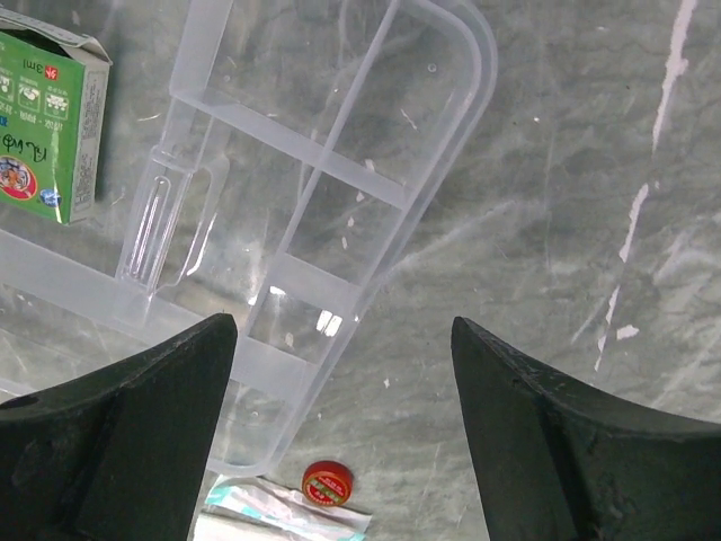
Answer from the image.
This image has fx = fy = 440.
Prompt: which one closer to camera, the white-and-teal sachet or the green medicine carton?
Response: the green medicine carton

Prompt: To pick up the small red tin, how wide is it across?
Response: 26 mm

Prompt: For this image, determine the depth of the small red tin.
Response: 223 mm

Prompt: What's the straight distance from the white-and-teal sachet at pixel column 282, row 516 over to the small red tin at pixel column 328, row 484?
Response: 37 mm

